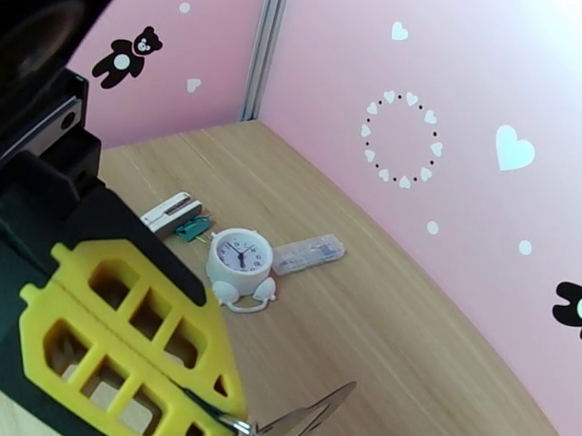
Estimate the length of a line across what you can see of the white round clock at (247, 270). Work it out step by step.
Real span ≈ 8.3 cm
Edges: (206, 270), (270, 270)
Apparent span = 270 - 206 = 64 px
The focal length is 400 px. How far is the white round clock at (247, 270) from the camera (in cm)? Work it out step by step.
Depth = focal length · real span / apparent span = 400 · 8.3 / 64 = 51.9 cm
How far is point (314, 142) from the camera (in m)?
0.792
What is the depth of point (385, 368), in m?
0.499
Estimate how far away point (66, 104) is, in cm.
9.7
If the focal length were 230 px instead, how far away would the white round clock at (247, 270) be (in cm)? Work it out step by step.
Depth = focal length · real span / apparent span = 230 · 8.3 / 64 = 29.8 cm
